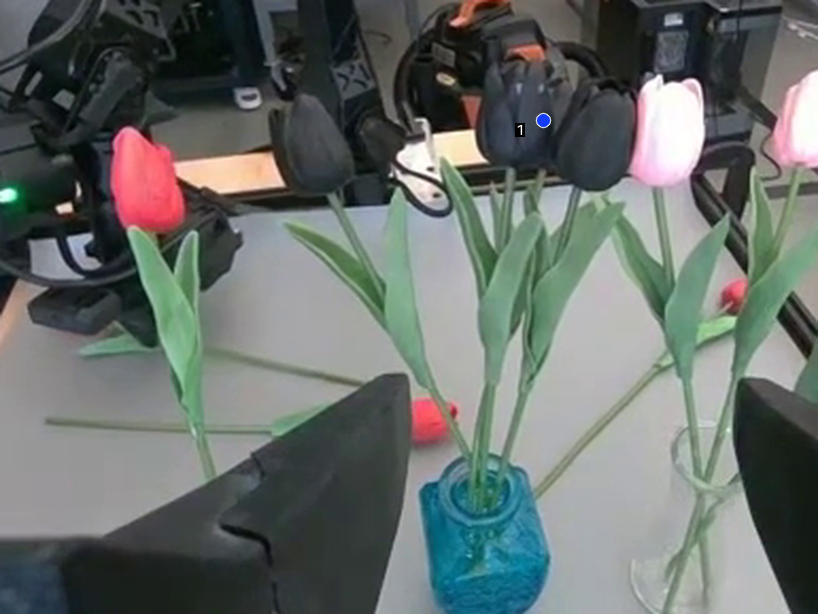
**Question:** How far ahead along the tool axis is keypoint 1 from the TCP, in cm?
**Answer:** roughly 19.2 centimetres

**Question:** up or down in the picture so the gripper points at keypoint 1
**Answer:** up

